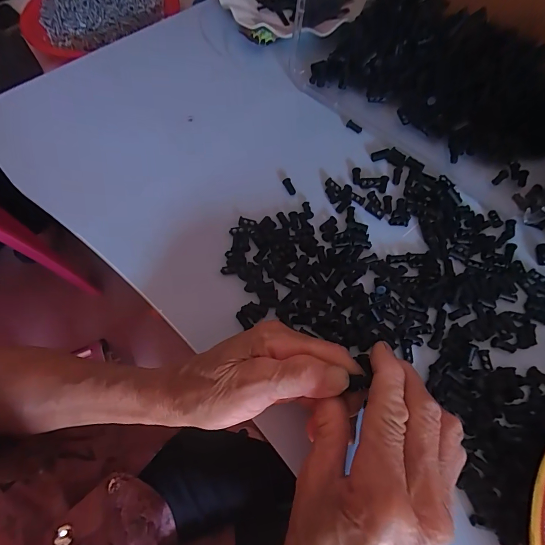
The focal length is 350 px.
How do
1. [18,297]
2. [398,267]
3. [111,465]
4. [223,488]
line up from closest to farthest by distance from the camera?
[398,267], [111,465], [223,488], [18,297]

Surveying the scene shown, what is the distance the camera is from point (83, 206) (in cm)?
57.1

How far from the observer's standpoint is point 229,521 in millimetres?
352

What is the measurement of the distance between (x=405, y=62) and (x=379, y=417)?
0.37m

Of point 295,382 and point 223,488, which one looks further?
point 223,488

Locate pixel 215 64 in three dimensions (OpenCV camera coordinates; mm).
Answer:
(-67, -245, 409)

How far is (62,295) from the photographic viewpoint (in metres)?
1.14

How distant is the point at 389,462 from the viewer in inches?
6.10

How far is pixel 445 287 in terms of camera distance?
0.920 ft

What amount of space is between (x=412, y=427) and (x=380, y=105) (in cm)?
31.9

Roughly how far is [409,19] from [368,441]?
41.3cm

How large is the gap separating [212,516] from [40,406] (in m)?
0.21

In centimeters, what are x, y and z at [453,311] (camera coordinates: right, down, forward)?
(14.4, 3.1, 27.5)

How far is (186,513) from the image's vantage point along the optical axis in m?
0.35

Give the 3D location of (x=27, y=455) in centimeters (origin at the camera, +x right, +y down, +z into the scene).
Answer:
(-20.2, 15.0, 28.5)

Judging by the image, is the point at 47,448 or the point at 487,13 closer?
the point at 47,448

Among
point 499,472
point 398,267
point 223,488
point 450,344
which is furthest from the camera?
point 223,488

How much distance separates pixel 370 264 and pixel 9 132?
0.47 metres

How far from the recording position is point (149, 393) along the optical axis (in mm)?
213

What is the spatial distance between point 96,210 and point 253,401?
1.694 feet

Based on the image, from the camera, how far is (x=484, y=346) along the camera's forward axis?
0.26 metres

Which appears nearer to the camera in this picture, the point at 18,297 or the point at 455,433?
the point at 455,433

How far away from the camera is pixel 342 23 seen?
39.5 cm
